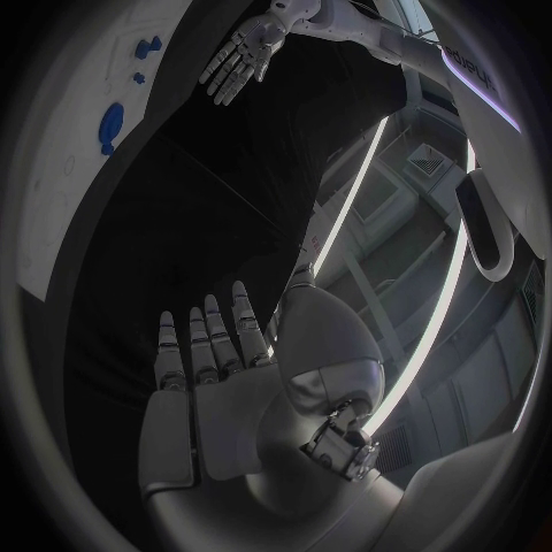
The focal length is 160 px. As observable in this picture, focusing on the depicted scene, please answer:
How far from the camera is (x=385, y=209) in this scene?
1.716 metres

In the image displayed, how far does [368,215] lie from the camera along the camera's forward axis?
6.378 ft
